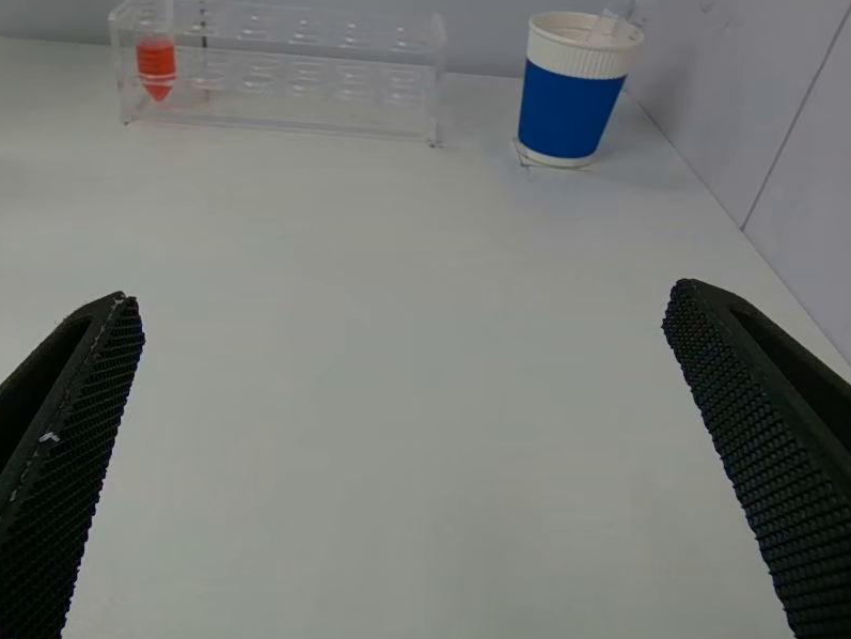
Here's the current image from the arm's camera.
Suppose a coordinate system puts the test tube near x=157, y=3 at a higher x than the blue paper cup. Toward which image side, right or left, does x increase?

left

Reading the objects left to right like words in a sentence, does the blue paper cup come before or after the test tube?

after

